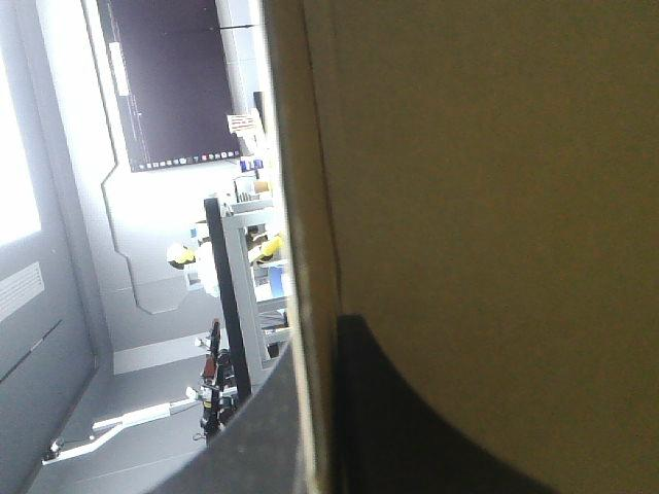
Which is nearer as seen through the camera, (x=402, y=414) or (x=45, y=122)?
(x=402, y=414)

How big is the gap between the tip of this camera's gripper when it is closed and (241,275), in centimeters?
159.4

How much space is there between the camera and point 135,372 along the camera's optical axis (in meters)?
4.432

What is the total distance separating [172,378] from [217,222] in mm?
3088

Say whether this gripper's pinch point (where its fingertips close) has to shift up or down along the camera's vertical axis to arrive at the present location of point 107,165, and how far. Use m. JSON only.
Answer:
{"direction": "up", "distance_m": 0.500}

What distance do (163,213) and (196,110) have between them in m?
0.923

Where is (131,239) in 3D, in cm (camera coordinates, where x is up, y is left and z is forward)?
(-15.0, 164.9, 435.0)

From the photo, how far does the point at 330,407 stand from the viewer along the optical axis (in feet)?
0.311

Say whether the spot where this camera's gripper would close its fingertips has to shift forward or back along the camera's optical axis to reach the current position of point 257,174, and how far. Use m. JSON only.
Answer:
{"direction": "forward", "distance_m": 4.344}

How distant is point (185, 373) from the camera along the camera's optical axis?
4.320m

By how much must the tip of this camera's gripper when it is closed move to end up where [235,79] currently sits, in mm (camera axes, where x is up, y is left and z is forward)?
(1246, 770, 4240)

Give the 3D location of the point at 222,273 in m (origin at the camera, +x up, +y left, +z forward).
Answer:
(-0.169, 0.335, 1.668)

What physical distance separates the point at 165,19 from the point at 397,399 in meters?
4.625

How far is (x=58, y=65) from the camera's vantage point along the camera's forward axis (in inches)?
160.22

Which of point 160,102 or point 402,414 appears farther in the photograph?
point 160,102

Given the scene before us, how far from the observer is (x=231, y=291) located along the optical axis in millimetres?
1679

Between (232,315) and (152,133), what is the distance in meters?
3.025

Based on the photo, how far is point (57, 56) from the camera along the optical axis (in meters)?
4.058

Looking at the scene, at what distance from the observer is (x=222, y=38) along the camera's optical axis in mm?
4299

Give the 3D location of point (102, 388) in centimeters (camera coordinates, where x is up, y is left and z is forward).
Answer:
(-139.9, 186.3, 430.1)

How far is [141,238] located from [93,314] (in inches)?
30.03

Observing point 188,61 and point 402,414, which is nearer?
point 402,414

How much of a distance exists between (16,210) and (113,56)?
143.4 centimetres

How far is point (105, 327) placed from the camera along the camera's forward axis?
4.400 metres

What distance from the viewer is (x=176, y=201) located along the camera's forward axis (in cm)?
438.2
